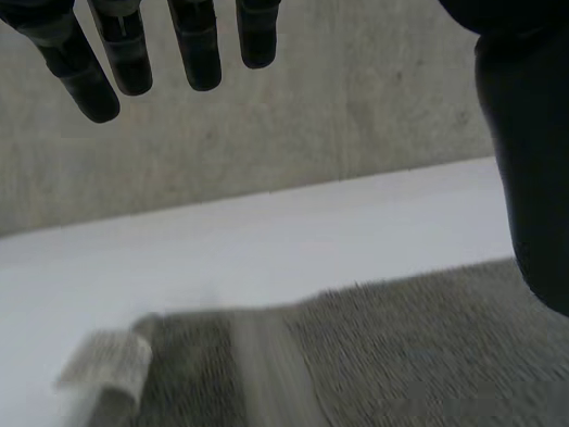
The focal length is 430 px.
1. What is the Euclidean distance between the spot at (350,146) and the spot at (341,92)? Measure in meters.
0.083 m.
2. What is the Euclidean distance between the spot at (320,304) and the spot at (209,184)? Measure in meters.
0.354 m.
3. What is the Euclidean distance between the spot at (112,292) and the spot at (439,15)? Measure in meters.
0.611 m.
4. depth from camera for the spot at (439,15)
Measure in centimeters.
66.5 cm.
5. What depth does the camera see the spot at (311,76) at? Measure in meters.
0.644 m.
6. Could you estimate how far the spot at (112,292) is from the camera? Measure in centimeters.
39.3 cm.
